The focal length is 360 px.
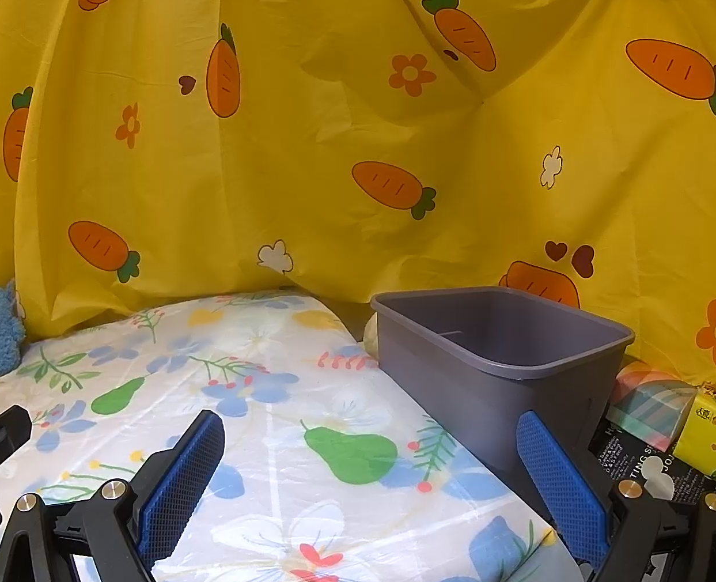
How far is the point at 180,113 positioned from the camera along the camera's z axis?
1.457 feet

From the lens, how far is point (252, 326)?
0.491 metres

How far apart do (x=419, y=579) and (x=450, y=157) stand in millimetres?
660

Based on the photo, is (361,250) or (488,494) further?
(361,250)

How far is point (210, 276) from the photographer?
57.7 cm

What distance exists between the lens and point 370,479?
0.768 feet

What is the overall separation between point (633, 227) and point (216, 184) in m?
0.602

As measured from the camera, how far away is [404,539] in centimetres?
17.9

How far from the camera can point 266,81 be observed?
539 millimetres

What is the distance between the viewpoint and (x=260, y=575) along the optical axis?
0.504 ft

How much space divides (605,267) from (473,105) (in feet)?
1.278

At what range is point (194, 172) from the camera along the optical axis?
48.2 cm

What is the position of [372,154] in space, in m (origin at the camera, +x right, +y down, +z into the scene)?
(0.026, -0.251, 0.623)

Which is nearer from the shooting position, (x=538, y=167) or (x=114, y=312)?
(x=538, y=167)

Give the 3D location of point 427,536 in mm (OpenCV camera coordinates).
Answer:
(42, 151, 179)

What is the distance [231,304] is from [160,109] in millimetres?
347

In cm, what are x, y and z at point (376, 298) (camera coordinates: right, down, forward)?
(2.1, 0.9, 40.3)

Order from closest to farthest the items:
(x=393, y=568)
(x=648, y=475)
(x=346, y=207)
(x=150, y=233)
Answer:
1. (x=393, y=568)
2. (x=648, y=475)
3. (x=150, y=233)
4. (x=346, y=207)

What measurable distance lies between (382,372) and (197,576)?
0.901ft

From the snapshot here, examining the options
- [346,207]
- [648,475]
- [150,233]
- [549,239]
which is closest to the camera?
[648,475]

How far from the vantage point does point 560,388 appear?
0.237 meters

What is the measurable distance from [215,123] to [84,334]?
0.426 metres
